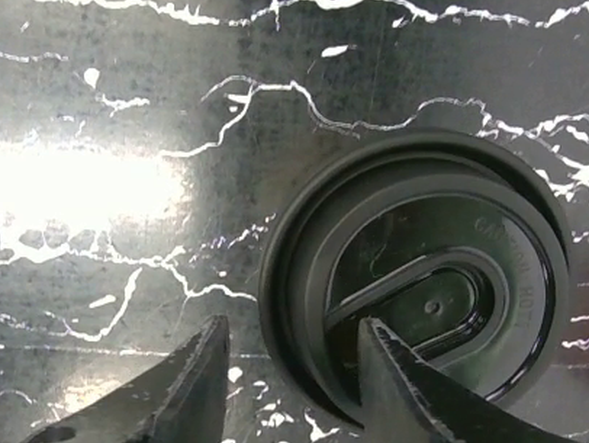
[request] Can you tell how far the point at (205, 299) is from the camera?
[reply] 9.6 in
[request] Is the point at (456, 256) nearer to the point the photo was taken from than the point at (160, 243)?
[reply] Yes
[request] For this photo, is the point at (462, 353) or the point at (112, 19) closer to the camera?
[reply] The point at (462, 353)
[request] Using depth, how far is the point at (160, 243) from the point at (112, 19)?
[reply] 3.5 in
[request] depth from camera for the point at (110, 112)
[reply] 8.9 in
[request] Let me know the depth of the point at (31, 103).
[reply] 8.8 in
[request] Estimate, in the real 3D scene, the distance from the point at (456, 256) to the point at (110, 112).
[reply] 5.9 in
